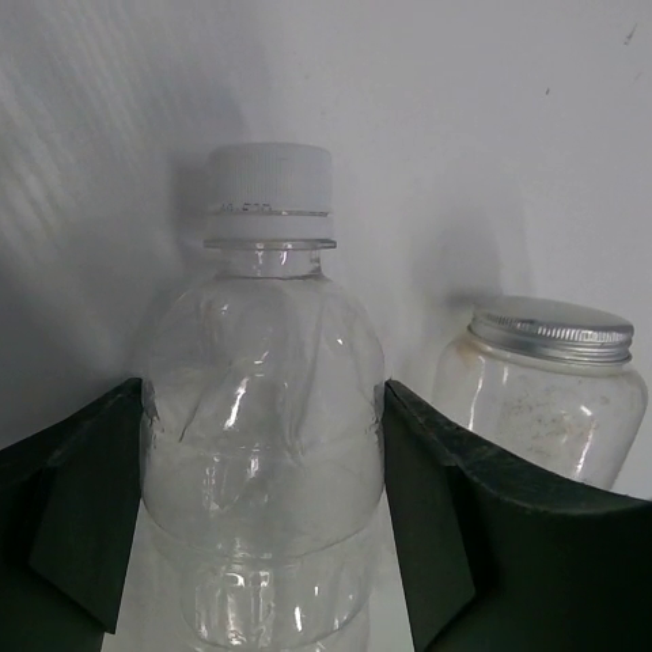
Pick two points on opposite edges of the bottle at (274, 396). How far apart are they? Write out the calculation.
Actual size ≈ 6.2 cm
Edge pixels: (145, 395), (381, 398)
Apparent size = √((381 - 145)² + (398 - 395)²) = 236 px
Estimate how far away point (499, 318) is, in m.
0.181
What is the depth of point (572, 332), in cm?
17.0
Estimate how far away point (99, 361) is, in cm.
14.4
